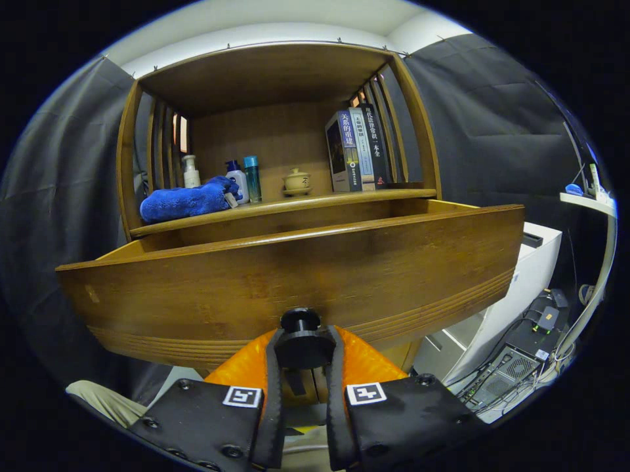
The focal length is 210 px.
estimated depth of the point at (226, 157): 59.8 cm.
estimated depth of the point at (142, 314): 12.6 cm.
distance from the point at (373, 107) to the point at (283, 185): 38.4 cm.
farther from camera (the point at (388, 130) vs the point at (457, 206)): The point at (388, 130).
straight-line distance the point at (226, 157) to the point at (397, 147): 50.0 cm.
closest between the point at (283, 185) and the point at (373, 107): The point at (373, 107).
